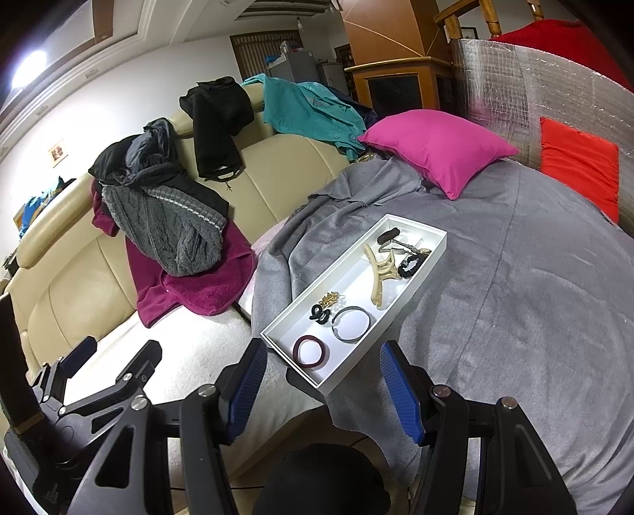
If you measured from the camera, would the grey blanket at column 515, row 297 or pixel column 229, row 152 be closer? Answer in a sentence.
Answer:
Looking at the grey blanket at column 515, row 297 and pixel column 229, row 152, the camera sits closer to the grey blanket at column 515, row 297.
Pick the nearer of pixel column 274, row 215 and the white tray at column 416, row 277. Answer in a sentence.
Answer:
Of the white tray at column 416, row 277 and pixel column 274, row 215, the one nearer the lens is the white tray at column 416, row 277.
Next, the distance between the white tray at column 416, row 277 and the grey blanket at column 515, row 297. Report lengths in cm. Answer in a sentence.
Answer:
A string stretched from the white tray at column 416, row 277 to the grey blanket at column 515, row 297 would measure 18.9 centimeters.
Measure how far pixel column 489, row 270 and pixel column 292, row 70 are from each other. Report lengths in cm. Answer in a sentence.
Answer:
As the crow flies, pixel column 489, row 270 to pixel column 292, row 70 is 448.7 centimeters.
If you stretched a string from pixel column 274, row 215 straight to pixel column 154, row 412, how long would it be in cm? Answer in a sentence.
Answer:
Between pixel column 274, row 215 and pixel column 154, row 412, the distance is 62.8 centimeters.
Let me know the depth of pixel column 292, row 70. Report lengths in cm. Answer in a sentence.
Answer:
Along the camera's viewing axis, pixel column 292, row 70 is 299.9 centimeters out.
Can you tell how far pixel column 364, row 418 is from the camera in cm? Tell me briefly.
Answer:
The depth at pixel column 364, row 418 is 33.6 centimeters.
Please tell me the depth of pixel column 154, row 412 as seen from the camera. Report lengths in cm. Answer in a sentence.
Answer:
From where the picture was taken, pixel column 154, row 412 is about 6.4 centimeters away.
